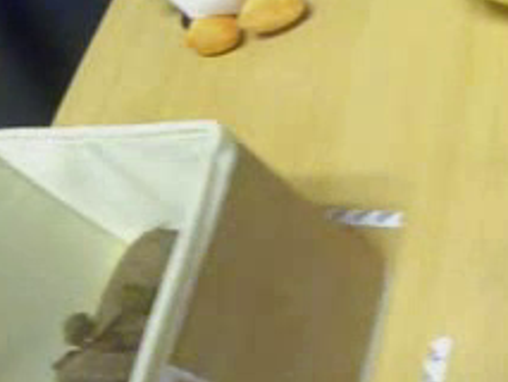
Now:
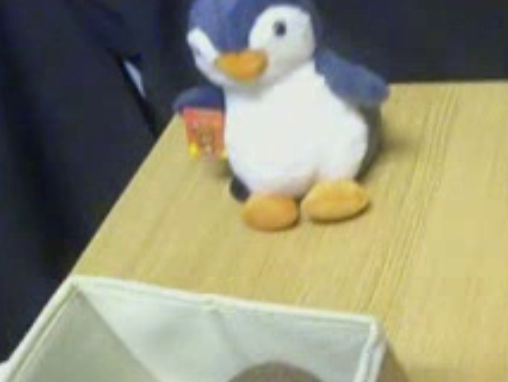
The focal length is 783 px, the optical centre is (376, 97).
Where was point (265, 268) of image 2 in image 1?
[214, 94]
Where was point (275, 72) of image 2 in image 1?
out of view
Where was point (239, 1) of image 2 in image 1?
out of view
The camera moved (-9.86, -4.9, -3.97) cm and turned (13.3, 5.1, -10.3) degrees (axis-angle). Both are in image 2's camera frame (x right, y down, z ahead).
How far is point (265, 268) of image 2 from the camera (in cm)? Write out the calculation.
Same point in image 1: (214, 94)
Lens distortion: too large to triangulate
Depth by eye ≈ 64.4 cm
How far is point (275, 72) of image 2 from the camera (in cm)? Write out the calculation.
Same point in image 1: out of view, so can't triangulate
Depth by eye ≈ 61.1 cm
